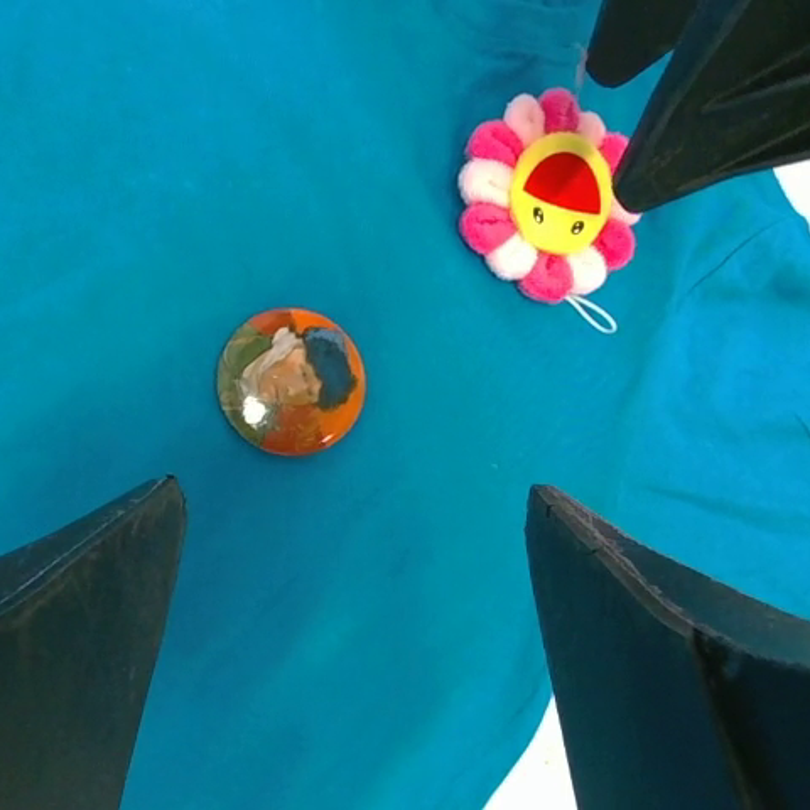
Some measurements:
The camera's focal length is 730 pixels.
The garment located at column 0, row 193: nearer than 7.4 centimetres to the end effector's fingertips?
no
Which is nearer the gripper: the pink-petalled brooch, or the small round orange badge?
small round orange badge
